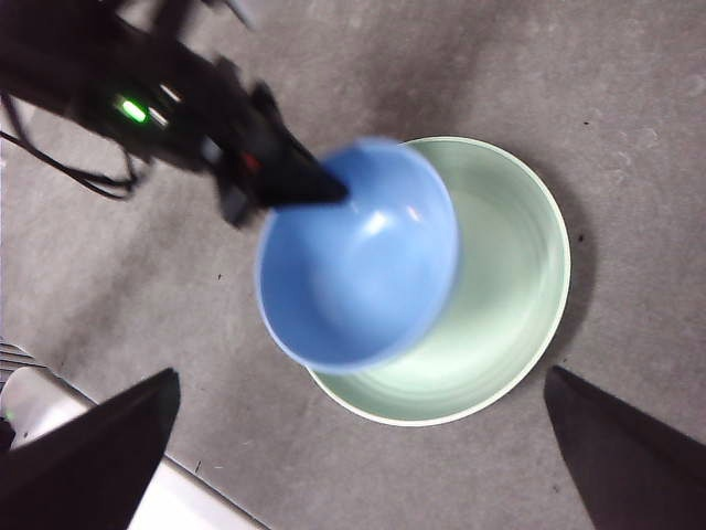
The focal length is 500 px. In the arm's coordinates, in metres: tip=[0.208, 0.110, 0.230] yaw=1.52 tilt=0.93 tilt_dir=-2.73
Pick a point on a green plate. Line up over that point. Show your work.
Green plate: at (493, 331)
Spot straight below the gripper: (542, 447)
Offset right in the image: about -0.019 m
Offset up in the image: about 0.069 m
Image right, in the arm's axes = (cos(yaw), sin(yaw)) = (cos(1.52), sin(1.52)) = (0.051, 0.999)
Image up, in the arm's axes = (-sin(yaw), cos(yaw)) = (-0.999, 0.051)
Move = offset right * image right + offset up * image up = -0.019 * (0.051, 0.999) + 0.069 * (-0.999, 0.051) = (-0.070, -0.015) m
Goal = tip + move = (0.208, 0.110) + (-0.070, -0.015) = (0.138, 0.095) m
Length of the move = sqrt((-0.070)^2 + (-0.015)^2) = 0.072 m
Lined up already (within 0.02 m)? 0.072 >= 0.02, so no
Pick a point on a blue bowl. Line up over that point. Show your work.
Blue bowl: at (356, 273)
Spot straight below the gripper: (542, 447)
Offset right in the image: about -0.100 m
Offset up in the image: about 0.114 m
Image right, in the arm's axes = (cos(yaw), sin(yaw)) = (cos(1.52), sin(1.52)) = (0.051, 0.999)
Image up, in the arm's axes = (-sin(yaw), cos(yaw)) = (-0.999, 0.051)
Move = offset right * image right + offset up * image up = -0.100 * (0.051, 0.999) + 0.114 * (-0.999, 0.051) = (-0.119, -0.094) m
Goal = tip + move = (0.208, 0.110) + (-0.119, -0.094) = (0.089, 0.016) m
Length of the move = sqrt((-0.119)^2 + (-0.094)^2) = 0.152 m
Lined up already (within 0.02 m)? 0.152 >= 0.02, so no
